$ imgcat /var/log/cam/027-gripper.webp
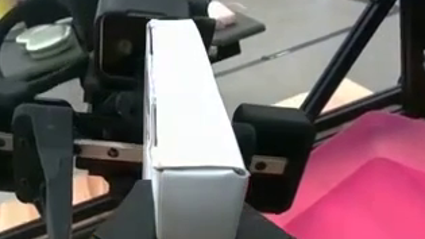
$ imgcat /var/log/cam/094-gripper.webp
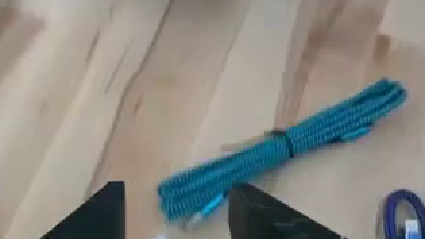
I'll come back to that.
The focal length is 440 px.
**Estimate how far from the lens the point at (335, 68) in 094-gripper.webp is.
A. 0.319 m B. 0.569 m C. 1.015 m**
A

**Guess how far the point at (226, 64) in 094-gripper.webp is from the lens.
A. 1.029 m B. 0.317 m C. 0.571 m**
B

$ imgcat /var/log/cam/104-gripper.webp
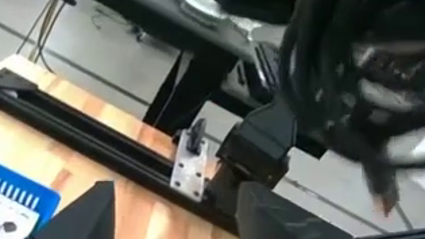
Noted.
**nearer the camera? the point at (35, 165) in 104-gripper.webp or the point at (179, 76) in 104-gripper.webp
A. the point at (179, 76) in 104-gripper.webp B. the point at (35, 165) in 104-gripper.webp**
B

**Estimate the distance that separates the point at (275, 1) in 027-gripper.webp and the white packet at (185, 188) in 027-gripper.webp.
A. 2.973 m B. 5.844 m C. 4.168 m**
C

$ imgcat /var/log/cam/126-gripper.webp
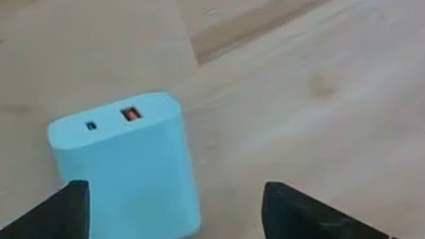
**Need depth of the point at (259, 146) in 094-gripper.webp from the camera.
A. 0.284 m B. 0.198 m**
A

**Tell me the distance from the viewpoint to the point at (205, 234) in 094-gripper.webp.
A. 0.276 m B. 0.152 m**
A

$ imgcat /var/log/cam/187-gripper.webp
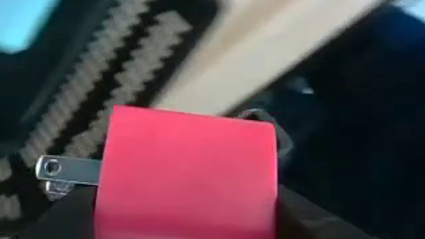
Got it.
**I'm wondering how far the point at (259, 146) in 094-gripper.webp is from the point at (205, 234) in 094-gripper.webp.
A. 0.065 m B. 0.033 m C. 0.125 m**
A

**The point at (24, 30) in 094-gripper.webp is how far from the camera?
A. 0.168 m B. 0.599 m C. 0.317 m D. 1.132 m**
C

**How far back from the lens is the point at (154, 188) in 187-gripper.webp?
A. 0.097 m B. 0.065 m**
A

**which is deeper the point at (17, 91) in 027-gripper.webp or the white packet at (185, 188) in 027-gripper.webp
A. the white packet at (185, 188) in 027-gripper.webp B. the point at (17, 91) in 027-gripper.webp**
B

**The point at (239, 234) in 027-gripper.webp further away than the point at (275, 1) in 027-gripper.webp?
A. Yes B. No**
B

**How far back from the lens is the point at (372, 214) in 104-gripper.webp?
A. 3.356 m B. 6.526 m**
A

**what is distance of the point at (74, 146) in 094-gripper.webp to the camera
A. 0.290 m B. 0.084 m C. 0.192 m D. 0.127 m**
A

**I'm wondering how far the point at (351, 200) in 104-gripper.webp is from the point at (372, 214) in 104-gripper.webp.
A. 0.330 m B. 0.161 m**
B

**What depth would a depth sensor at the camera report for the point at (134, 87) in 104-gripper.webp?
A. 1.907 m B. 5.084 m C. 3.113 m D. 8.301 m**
C

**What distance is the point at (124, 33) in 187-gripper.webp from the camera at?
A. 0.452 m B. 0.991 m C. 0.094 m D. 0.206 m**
D

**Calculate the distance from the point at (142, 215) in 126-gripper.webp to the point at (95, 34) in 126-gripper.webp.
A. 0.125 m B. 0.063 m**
B

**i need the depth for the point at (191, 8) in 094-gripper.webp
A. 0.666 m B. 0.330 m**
B

